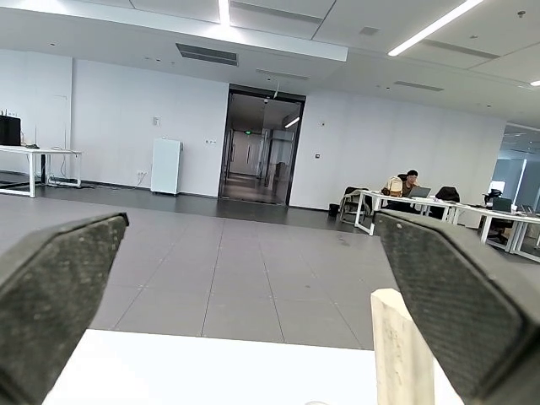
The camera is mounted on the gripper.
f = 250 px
For point (131,390) versus point (61,353), the deeper object is point (131,390).
The Euclidean distance from point (61,353) to point (140,371) measures 0.366 m.
In this photo, of point (263,389) and point (440,283), the one closer to the camera is point (440,283).
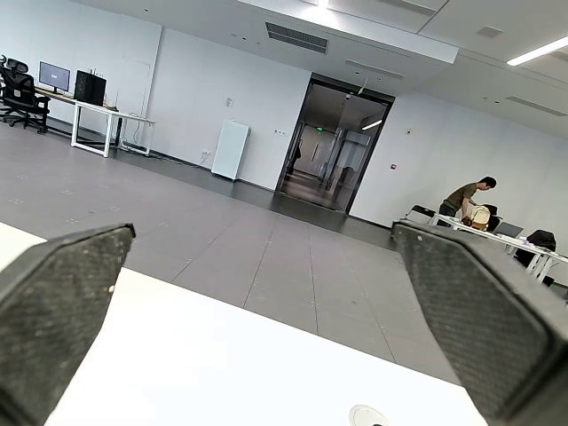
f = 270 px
For point (146,381) versus point (461,359), the deeper object is point (146,381).
The Euclidean distance from point (447,256) to point (398,403) measures 0.410 m.
In this photo, of point (437,265) and point (124,386), the one closer to the camera is point (437,265).
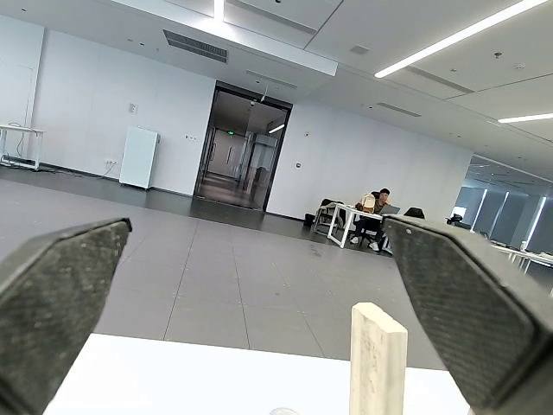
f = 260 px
For point (544,367) versus point (435,343), the deeper object is point (435,343).
The Euclidean distance from point (442,383) to point (544,367) measures 0.620 m.
In this photo, of point (446,305) and point (148,384), the one closer to the camera is point (446,305).
